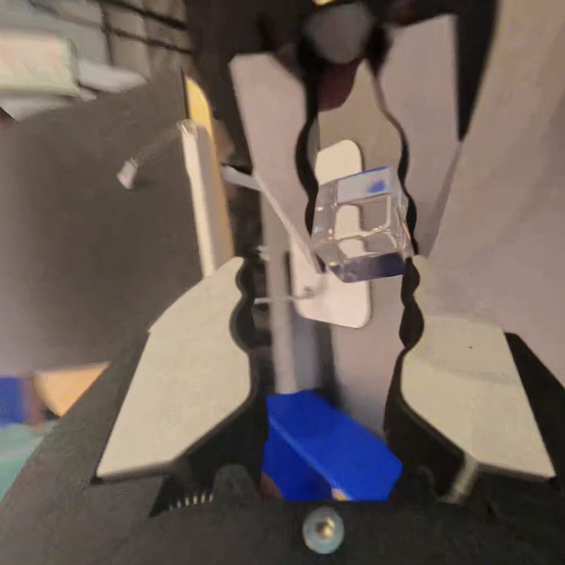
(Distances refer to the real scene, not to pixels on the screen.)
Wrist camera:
The distance separating pixel <330, 230> and pixel <81, 5> is roughly 686 cm.
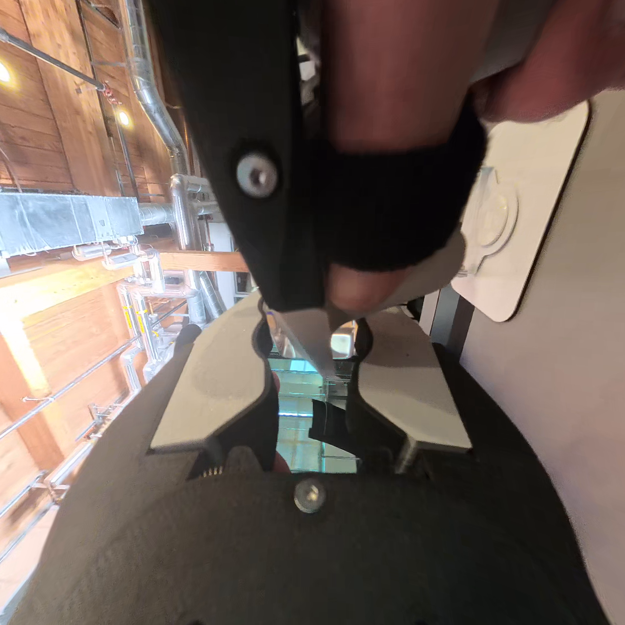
The distance separating pixel <91, 433> and pixel <576, 271> is roughly 351 cm.
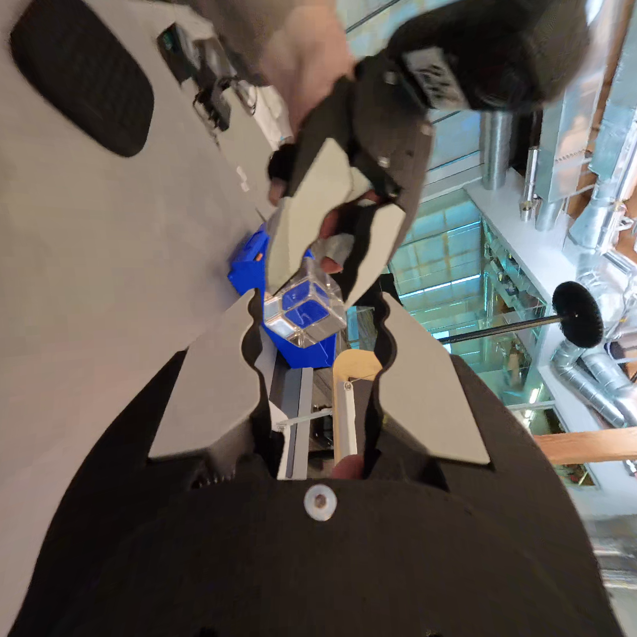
The distance separating pixel <618, 207> and pixel <596, 95> is roughly 105 cm.
